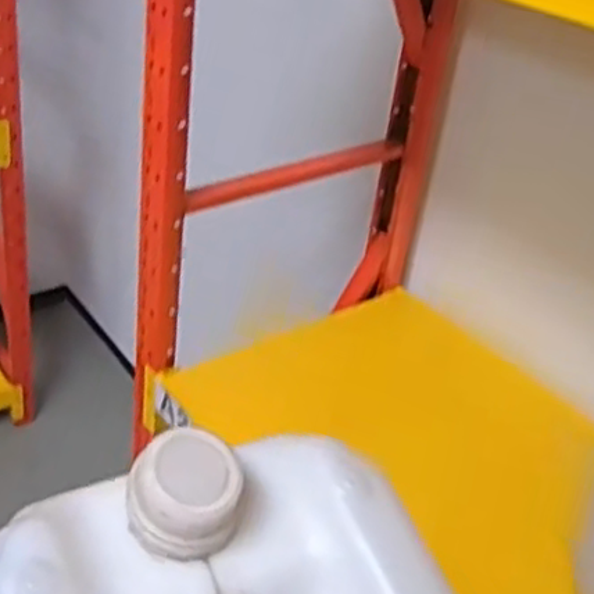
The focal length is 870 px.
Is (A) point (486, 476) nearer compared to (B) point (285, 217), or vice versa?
(A) point (486, 476)

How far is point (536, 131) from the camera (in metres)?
1.103

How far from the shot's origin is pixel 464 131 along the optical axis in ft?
3.840

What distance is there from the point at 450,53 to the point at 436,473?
522mm

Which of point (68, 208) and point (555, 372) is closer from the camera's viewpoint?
point (555, 372)

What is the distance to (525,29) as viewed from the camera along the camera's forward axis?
106.2 cm

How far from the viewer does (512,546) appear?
0.935m

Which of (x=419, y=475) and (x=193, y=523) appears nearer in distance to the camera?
(x=193, y=523)

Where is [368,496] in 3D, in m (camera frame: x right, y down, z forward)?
(0.032, 0.094, 0.441)

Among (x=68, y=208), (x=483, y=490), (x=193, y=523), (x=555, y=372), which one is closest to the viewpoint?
(x=193, y=523)

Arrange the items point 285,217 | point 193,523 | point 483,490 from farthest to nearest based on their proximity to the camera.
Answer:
point 285,217, point 483,490, point 193,523

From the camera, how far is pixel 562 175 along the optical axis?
3.612 feet

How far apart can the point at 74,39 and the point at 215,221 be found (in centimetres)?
82.4

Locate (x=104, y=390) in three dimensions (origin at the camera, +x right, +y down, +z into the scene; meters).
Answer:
(-0.464, 0.225, 2.095)

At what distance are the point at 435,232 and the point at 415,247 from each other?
0.038 m

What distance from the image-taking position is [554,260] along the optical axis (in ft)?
3.758

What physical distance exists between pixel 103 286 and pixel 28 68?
24.90 inches

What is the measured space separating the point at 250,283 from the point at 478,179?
1.739 feet

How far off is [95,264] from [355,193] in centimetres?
105.2

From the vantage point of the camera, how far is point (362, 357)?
1.032 meters

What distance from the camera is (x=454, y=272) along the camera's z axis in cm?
125.8

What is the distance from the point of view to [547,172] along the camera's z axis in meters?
1.113

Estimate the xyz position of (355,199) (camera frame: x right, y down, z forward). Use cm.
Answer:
(10.0, -17.3, 154.6)
